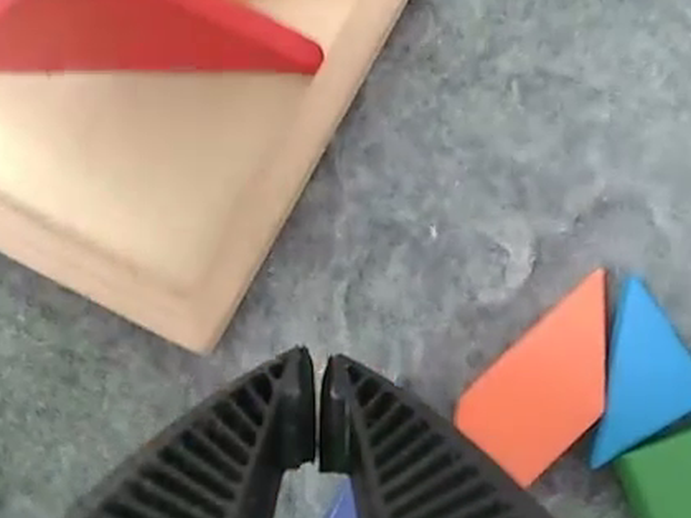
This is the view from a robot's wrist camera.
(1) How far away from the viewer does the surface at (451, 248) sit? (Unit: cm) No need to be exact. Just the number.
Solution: 19
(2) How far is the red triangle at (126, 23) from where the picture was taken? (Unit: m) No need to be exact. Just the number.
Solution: 0.17
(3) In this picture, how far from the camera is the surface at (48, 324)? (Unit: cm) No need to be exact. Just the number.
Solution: 18
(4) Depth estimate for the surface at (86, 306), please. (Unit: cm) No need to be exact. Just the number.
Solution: 18
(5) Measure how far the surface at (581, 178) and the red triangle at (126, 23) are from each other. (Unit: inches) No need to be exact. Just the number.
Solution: 5
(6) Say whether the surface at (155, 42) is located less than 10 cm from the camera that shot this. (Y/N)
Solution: N
